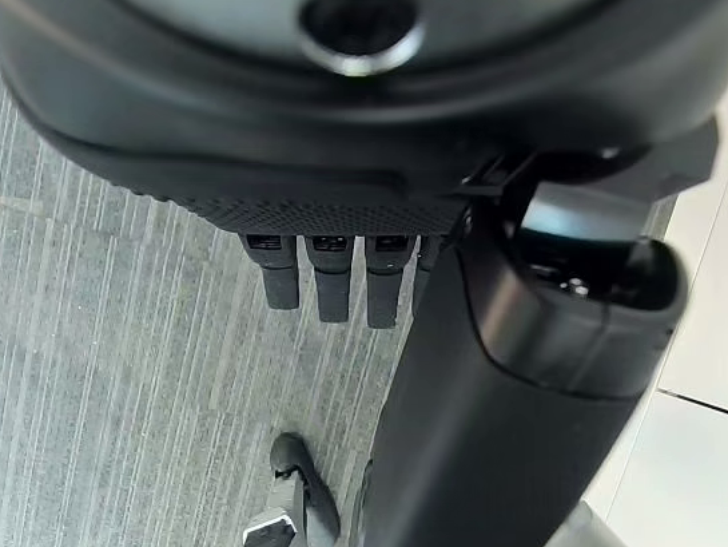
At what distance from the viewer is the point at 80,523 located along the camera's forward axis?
639 mm

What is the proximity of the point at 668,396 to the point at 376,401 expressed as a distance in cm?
35.6

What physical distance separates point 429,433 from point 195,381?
2.043 feet

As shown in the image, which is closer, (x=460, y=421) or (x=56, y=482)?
(x=460, y=421)

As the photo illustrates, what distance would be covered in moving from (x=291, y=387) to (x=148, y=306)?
0.249 m

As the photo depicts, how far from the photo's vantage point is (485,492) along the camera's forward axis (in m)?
0.066

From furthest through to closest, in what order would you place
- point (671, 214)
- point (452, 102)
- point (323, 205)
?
point (671, 214) → point (323, 205) → point (452, 102)

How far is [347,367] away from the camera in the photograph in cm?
58.6

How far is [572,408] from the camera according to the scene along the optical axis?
0.188 ft

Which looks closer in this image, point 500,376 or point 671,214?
point 500,376

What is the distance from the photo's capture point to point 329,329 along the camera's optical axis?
58.7cm

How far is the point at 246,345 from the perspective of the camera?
60.0 centimetres

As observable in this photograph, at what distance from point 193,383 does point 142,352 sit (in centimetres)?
9.2

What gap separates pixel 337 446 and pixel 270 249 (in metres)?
0.527

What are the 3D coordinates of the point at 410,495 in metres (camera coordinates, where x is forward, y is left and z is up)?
(0.070, -0.008, -0.040)

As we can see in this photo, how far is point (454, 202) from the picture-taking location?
0.071 m

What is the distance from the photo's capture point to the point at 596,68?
0.156 feet

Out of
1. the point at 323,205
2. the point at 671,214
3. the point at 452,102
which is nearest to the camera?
the point at 452,102

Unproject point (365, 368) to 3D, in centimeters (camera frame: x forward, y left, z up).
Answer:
(58.3, -0.2, -14.0)

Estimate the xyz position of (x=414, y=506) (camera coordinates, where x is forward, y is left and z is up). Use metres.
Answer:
(0.070, -0.009, -0.042)

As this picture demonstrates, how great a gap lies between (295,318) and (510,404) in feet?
1.800

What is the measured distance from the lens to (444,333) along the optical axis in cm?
6.5

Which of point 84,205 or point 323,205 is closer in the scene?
point 323,205
